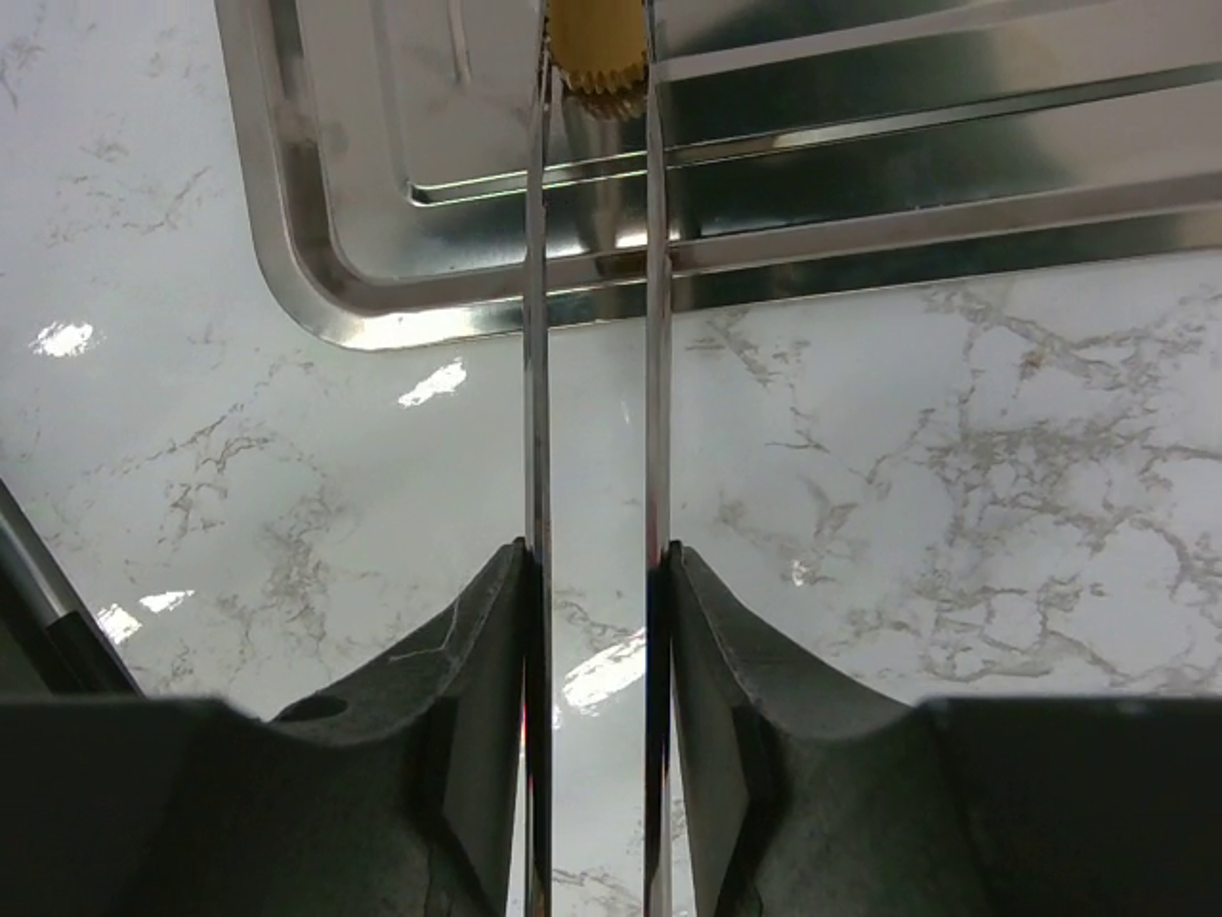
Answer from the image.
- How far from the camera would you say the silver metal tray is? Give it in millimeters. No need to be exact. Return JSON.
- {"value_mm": 197}
